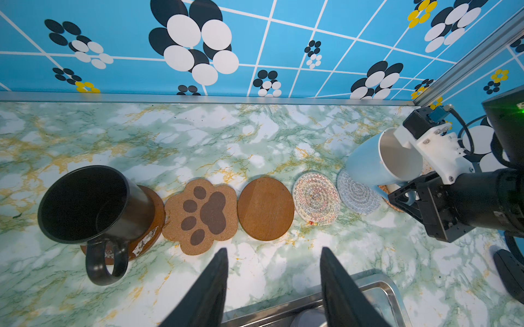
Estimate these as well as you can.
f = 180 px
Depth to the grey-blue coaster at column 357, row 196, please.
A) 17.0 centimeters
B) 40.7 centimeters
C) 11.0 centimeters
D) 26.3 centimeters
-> B
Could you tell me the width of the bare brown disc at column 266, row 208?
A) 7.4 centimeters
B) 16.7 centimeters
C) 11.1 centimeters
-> C
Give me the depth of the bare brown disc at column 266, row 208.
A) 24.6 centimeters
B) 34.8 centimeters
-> B
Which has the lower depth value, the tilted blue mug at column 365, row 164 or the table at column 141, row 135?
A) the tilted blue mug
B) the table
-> A
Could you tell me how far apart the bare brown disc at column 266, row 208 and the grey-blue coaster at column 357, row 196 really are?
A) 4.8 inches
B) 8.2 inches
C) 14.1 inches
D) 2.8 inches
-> B
